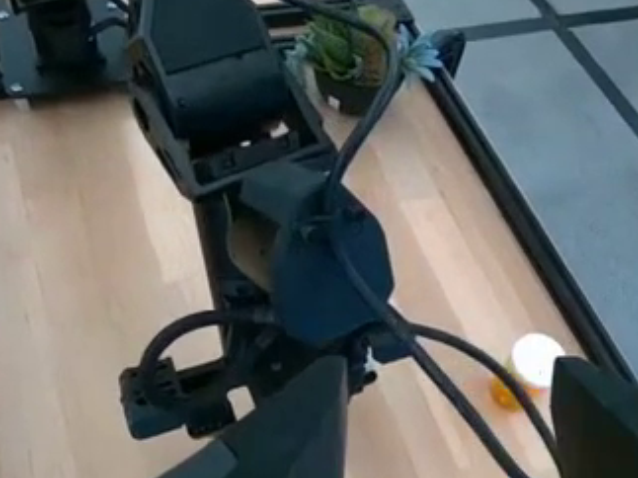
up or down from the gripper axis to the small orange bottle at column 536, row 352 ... down
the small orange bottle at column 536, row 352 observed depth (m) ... 0.503
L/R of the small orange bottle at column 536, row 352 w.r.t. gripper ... right
